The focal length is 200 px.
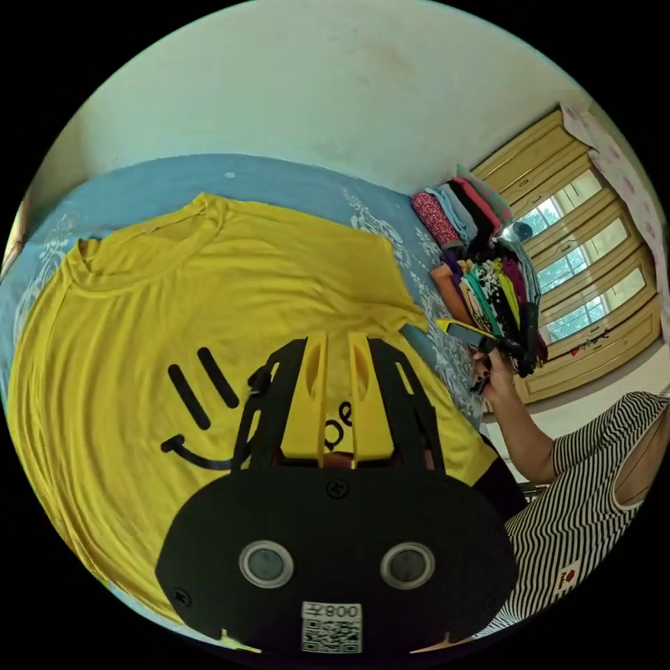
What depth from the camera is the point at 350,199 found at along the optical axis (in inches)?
25.71

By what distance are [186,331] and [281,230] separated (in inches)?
11.56

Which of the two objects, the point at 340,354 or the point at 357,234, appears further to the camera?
the point at 357,234

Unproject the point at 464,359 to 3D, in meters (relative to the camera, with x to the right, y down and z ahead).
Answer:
(0.486, 0.068, 0.655)

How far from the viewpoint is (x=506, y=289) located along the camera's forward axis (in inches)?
20.93

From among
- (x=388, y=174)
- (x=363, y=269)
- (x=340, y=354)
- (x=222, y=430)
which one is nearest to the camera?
(x=222, y=430)

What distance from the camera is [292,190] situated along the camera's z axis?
1.566 ft

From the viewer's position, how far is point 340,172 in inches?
29.87

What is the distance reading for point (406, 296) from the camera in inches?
22.20

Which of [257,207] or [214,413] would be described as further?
[257,207]

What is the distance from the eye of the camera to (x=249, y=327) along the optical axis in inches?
11.65

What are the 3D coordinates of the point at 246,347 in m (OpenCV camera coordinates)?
(-0.139, 0.009, 0.285)

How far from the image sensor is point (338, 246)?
0.478 m

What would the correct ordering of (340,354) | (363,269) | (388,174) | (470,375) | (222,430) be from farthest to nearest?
(388,174) → (470,375) → (363,269) → (340,354) → (222,430)

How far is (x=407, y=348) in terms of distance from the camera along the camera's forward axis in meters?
0.474

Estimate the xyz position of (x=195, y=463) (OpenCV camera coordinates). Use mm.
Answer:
(-190, 164, 192)

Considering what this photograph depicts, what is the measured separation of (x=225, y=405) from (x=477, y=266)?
1.058 meters

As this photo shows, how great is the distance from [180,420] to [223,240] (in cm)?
31.5

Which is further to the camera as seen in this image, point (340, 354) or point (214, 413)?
point (340, 354)

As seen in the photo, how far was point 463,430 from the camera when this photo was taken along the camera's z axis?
47.0 centimetres

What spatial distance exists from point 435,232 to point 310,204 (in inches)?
35.43

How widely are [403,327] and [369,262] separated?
207mm

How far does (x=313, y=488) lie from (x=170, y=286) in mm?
350
